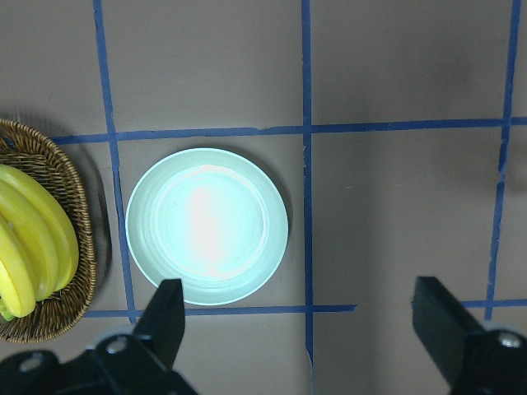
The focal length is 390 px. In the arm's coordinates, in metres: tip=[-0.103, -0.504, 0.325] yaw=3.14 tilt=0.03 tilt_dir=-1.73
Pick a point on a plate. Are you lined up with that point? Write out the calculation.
Plate: at (207, 217)
Spot straight below the gripper: (284, 182)
Error right in the image ≈ -0.096 m
Error up in the image ≈ -0.042 m
Image right, in the arm's axes = (cos(yaw), sin(yaw)) = (cos(3.14), sin(3.14)) = (-1.000, 0.002)
Image up, in the arm's axes = (-sin(yaw), cos(yaw)) = (-0.002, -1.000)
Move = error right * image right + error up * image up = -0.096 * (-1.000, 0.002) + (-0.042) * (-0.002, -1.000) = (0.096, 0.042) m
New position = tip + move = (-0.103, -0.504) + (0.096, 0.042) = (-0.007, -0.462) m
Length of the move = sqrt(0.096^2 + 0.042^2) = 0.105 m
Lined up (within 0.02 m)? 0.105 >= 0.02, so no
